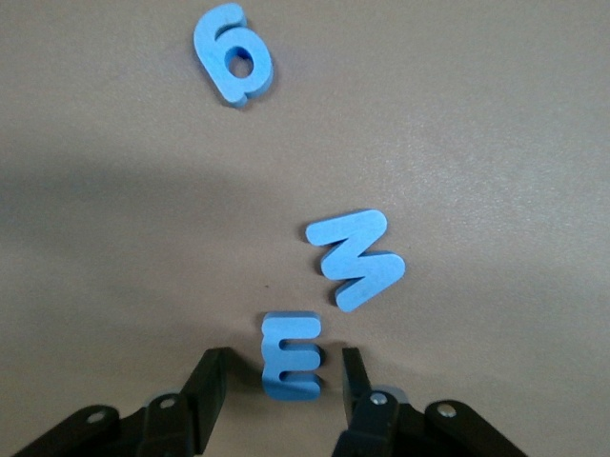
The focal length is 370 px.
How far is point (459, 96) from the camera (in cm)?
14.8
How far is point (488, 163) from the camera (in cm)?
15.2
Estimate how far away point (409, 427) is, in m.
0.107
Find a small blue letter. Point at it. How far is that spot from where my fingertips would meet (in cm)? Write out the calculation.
Where the fingertips would meet: at (282, 364), depth ≈ 16.4 cm
Small blue letter: at (221, 37), depth ≈ 13.5 cm
Ahead = object depth - fingertip depth = 13.5 - 16.4 = -2.9 cm
Right of the fingertips ≈ -2.1 cm
Down from the fingertips ≈ -13.1 cm
Distance = sqrt(ahead^2 + right^2 + down^2) = sqrt((-2.9)^2 + (-2.1)^2 + (-13.1)^2) = 13.6 cm
